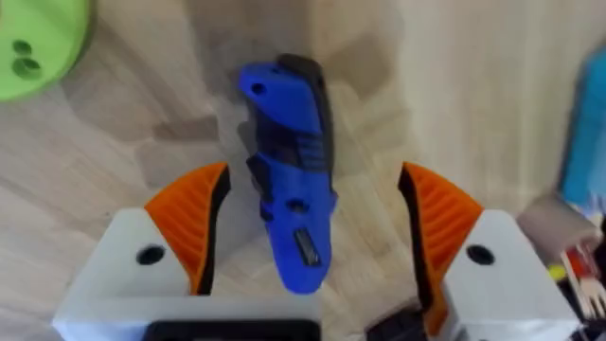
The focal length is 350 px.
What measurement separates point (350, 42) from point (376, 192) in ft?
0.499

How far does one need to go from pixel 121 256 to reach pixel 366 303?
376 millimetres

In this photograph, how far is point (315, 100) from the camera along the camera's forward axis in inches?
7.83

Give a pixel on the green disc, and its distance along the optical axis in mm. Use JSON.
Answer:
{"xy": [39, 47], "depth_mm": 156}

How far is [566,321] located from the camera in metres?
0.112

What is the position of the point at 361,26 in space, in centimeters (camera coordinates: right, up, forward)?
(3.5, 9.1, 22.5)

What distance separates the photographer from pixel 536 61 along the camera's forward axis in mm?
298

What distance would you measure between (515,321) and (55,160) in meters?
0.249

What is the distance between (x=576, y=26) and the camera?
0.289 m

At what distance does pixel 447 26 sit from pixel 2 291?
37.4cm

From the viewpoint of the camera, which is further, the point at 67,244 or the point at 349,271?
the point at 349,271

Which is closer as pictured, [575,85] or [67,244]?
[67,244]

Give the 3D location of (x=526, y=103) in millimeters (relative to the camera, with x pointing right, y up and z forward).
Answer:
(209, 59, 328)

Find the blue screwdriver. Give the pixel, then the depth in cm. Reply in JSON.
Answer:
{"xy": [288, 180], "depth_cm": 22.4}

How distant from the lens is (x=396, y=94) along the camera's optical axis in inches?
10.58

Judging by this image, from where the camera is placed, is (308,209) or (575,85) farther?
(575,85)

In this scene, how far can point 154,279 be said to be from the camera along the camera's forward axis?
0.407 ft

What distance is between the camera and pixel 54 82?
0.186 m

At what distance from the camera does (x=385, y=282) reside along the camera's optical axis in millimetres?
434
